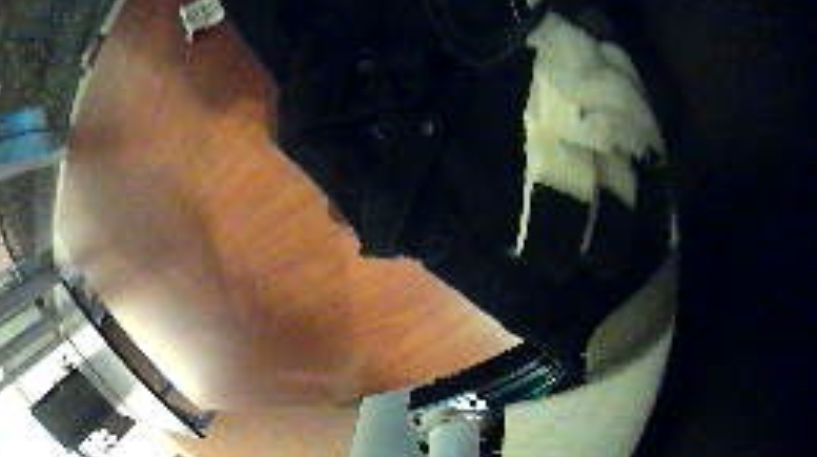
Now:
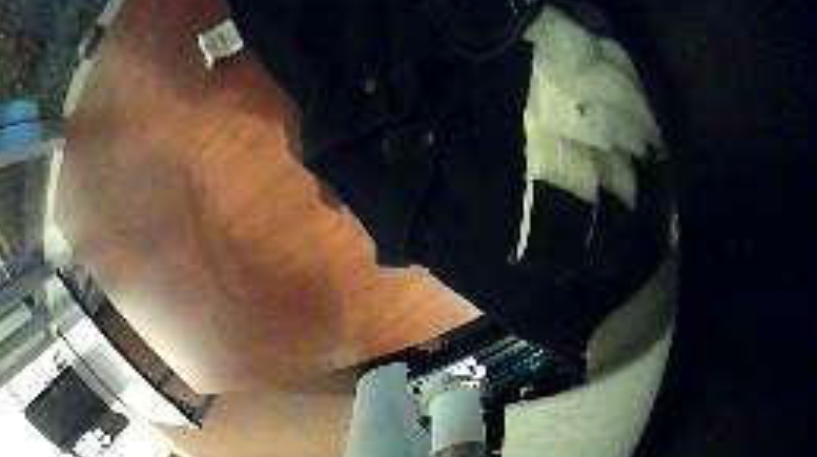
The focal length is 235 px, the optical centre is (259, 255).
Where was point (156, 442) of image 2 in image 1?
[161, 445]
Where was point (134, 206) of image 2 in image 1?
[135, 215]
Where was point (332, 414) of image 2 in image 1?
[337, 425]
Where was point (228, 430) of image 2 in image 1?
[232, 436]
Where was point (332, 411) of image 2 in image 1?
[337, 422]
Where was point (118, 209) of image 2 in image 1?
[120, 218]
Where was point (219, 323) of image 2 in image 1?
[220, 336]
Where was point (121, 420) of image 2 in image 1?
[127, 422]
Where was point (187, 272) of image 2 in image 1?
[189, 284]
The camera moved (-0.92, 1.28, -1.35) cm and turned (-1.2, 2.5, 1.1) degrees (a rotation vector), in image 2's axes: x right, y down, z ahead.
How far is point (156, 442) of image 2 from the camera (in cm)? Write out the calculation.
Same point in image 1: (161, 445)
Lens distortion: too large to triangulate
Estimated depth ≈ 473.4 cm
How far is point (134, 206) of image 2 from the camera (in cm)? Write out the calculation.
Same point in image 1: (135, 215)
Lens distortion: too large to triangulate
Estimated depth ≈ 34.0 cm
